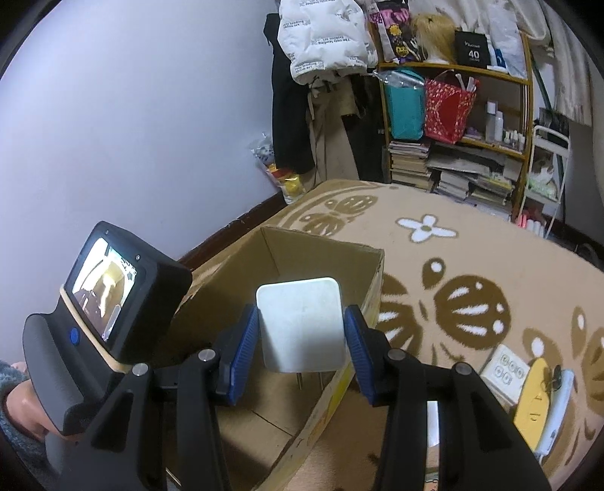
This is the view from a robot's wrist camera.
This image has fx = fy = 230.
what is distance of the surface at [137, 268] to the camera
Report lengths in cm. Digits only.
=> 9.5
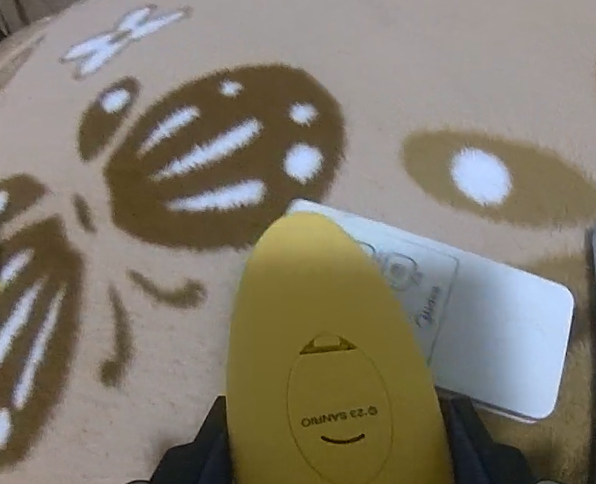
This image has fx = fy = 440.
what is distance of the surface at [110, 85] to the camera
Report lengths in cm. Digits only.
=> 25.4
